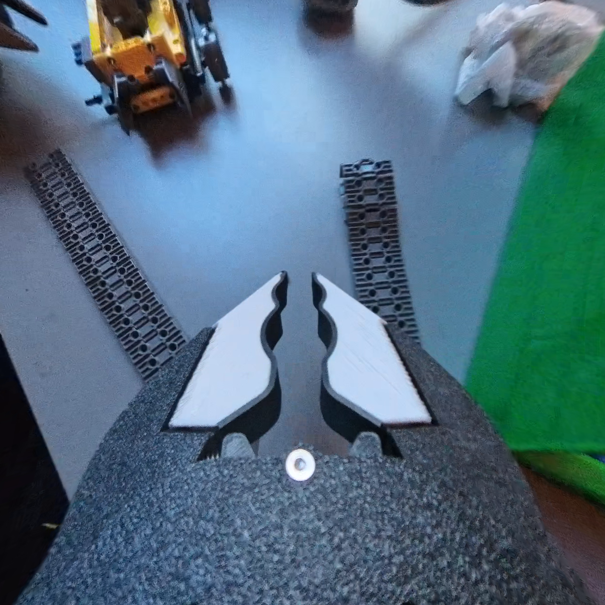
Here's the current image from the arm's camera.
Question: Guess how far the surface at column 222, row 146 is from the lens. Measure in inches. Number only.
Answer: 8.9

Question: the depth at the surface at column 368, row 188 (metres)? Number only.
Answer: 0.189

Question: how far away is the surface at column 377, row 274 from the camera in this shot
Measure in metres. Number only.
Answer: 0.185

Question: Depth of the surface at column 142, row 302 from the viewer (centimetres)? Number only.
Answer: 18.8

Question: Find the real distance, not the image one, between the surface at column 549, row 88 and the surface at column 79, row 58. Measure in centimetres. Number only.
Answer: 37.4

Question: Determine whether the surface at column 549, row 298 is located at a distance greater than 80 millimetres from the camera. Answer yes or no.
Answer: yes

